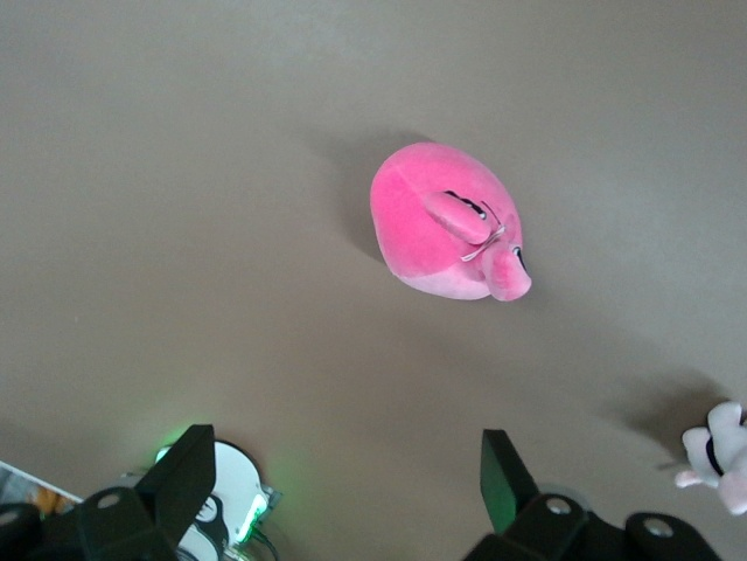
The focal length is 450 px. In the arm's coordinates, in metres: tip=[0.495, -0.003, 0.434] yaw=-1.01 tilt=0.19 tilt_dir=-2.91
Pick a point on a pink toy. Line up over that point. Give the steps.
Pink toy: at (447, 224)
Where the gripper would land: (385, 261)
Error right in the picture ≈ 0.056 m
Error up in the picture ≈ 0.051 m
Picture right, in the arm's axes = (cos(yaw), sin(yaw)) = (cos(-1.01), sin(-1.01)) = (0.532, -0.847)
Picture up, in the arm's axes = (-sin(yaw), cos(yaw)) = (0.847, 0.532)
Move = error right × picture right + error up × picture up = 0.056 × (0.532, -0.847) + 0.051 × (0.847, 0.532) = (0.073, -0.020) m
New position = tip + move = (0.495, -0.003) + (0.073, -0.020) = (0.568, -0.023) m
Distance to move = √(0.073² + (-0.020)²) = 0.076 m
Lined up to begin with (within 0.02 m)? 0.076 ≥ 0.02, so no
